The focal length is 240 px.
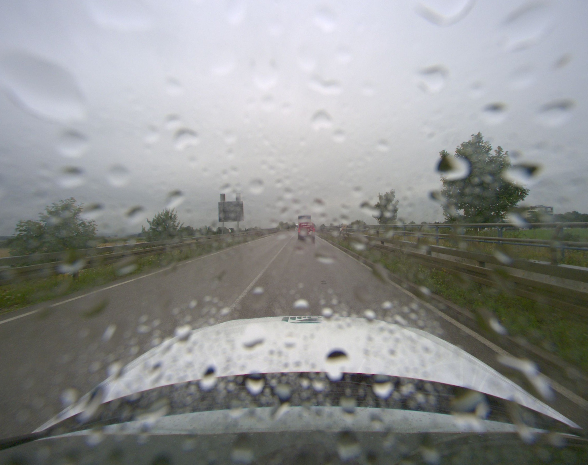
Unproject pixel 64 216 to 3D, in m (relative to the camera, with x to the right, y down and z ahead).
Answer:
(-11.41, -0.80, 12.32)

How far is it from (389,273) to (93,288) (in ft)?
26.3

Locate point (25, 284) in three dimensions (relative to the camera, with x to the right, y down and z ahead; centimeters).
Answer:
(-667, 126, 624)

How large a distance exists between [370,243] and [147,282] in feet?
30.6

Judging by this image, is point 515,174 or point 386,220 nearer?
point 515,174

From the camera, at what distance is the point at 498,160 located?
1337cm

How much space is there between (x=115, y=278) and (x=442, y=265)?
912 cm

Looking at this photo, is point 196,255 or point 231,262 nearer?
point 231,262

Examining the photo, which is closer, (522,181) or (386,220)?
(522,181)

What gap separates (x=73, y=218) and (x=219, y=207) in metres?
17.1

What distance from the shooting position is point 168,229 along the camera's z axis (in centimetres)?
2651

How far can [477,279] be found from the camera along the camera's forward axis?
14.8 feet

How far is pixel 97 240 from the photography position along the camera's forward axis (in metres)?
13.6

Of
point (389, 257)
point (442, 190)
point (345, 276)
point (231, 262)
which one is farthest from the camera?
point (442, 190)

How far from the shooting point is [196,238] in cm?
1449

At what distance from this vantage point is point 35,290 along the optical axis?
19.7 feet

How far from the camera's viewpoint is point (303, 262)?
983 cm

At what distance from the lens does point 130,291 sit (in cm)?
583

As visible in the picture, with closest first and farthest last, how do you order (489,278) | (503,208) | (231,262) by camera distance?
(489,278) < (231,262) < (503,208)

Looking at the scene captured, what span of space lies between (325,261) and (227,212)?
21053 millimetres

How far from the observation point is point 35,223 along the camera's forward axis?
11494 mm

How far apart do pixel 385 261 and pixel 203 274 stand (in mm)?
6006

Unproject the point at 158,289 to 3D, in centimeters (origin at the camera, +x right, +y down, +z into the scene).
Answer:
(-335, 139, 615)
